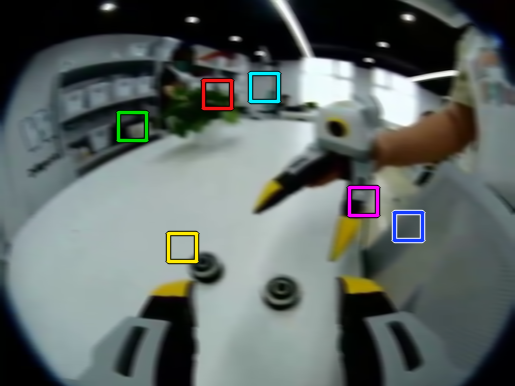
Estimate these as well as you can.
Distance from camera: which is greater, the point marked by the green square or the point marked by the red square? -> point marked by the green square
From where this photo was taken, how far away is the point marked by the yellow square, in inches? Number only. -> 9.7
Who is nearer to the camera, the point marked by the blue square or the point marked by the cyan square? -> point marked by the blue square
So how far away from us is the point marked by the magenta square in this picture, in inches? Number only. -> 6.7
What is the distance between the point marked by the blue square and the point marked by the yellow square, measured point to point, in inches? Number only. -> 12.9
